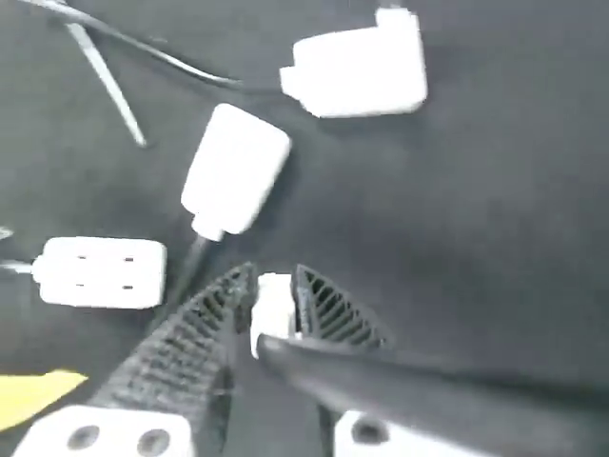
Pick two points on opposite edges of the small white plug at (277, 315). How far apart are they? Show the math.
Real size ≈ 1.2 cm
Opposite edges: (251, 315), (294, 315)
Apparent size = 294 - 251 = 43 px
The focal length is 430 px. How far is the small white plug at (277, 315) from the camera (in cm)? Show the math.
Distance from the camera = focal length * real size / apparent size = 430 * 1.2 / 43 = 12.0 cm
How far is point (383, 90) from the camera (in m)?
0.187
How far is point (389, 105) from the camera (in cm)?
19.0
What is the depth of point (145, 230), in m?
0.206
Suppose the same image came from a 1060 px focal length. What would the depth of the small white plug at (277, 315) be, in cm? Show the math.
Distance from the camera = focal length * real size / apparent size = 1060 * 1.2 / 43 = 29.6 cm
